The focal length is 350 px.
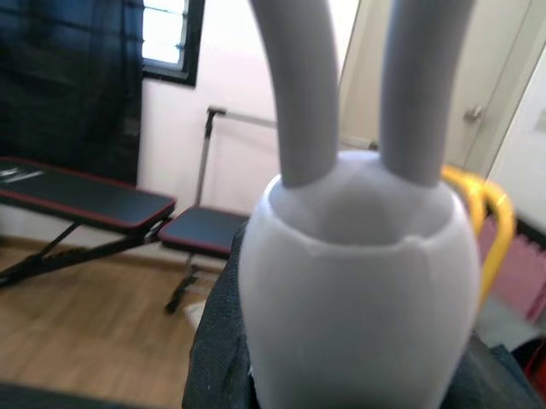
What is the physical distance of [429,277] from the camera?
2.23 inches

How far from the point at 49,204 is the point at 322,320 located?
3.565 ft

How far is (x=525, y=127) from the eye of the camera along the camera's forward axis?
123.9 centimetres

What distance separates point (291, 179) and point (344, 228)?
1.3 centimetres

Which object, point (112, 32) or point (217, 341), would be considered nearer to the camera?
point (217, 341)

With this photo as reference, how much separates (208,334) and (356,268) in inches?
1.43

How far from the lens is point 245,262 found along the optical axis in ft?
0.219

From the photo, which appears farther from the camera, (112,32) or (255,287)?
(112,32)

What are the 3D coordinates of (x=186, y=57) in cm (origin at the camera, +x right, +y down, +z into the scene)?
(-30.7, -50.1, 120.5)

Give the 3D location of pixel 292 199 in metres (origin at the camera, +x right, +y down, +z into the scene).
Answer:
(0.003, 0.000, 0.061)

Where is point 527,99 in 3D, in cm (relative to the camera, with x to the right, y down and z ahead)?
(92.9, -37.0, 126.0)

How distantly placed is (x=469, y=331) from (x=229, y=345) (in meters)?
0.048

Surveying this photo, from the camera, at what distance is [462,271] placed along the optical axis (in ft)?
0.199

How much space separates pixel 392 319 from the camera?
0.055 meters

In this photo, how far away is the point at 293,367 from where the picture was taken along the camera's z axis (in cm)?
5.9

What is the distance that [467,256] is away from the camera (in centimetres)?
6.2

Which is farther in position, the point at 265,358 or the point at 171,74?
the point at 171,74

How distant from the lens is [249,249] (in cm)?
6.6

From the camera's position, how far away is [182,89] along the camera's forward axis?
1.240 meters

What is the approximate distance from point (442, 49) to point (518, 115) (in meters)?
1.551

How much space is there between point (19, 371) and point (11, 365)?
0.103ft
